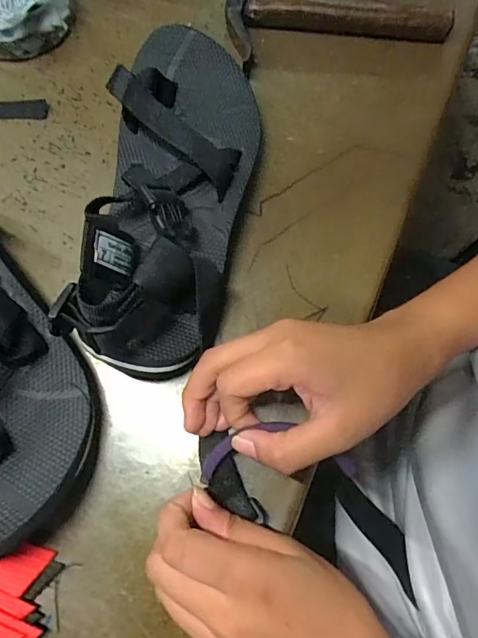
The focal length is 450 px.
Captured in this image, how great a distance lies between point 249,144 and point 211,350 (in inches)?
6.28

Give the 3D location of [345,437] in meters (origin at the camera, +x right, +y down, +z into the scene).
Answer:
(0.054, 0.059, 0.236)

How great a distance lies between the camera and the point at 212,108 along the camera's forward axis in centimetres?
32.6

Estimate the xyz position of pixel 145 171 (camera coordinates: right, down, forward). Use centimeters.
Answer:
(-6.5, -10.2, 30.2)

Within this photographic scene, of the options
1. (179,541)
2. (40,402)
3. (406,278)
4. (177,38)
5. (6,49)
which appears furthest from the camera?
(406,278)

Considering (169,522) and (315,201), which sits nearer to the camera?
(169,522)

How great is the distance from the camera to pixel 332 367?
0.239 metres

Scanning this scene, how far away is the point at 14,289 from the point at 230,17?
0.926 feet

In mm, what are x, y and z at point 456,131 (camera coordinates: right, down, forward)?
(322, -279, 662)

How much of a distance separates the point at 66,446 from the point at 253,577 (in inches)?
4.79

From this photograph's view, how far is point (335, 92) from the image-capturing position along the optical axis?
0.359 m

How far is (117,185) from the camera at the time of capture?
0.299 m

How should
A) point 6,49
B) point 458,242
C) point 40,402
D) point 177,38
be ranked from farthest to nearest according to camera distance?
1. point 458,242
2. point 6,49
3. point 177,38
4. point 40,402

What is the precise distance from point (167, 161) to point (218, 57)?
0.309 feet

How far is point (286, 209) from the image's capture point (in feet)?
1.098

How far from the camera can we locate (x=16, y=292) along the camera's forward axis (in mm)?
278

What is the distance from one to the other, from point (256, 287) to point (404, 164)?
0.153 metres

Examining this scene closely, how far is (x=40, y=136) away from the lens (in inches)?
13.75

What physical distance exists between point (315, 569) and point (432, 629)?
0.508ft

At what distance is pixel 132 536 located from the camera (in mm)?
271

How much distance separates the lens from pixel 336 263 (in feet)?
1.057

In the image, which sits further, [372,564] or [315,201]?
[372,564]

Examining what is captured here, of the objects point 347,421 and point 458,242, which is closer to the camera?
point 347,421
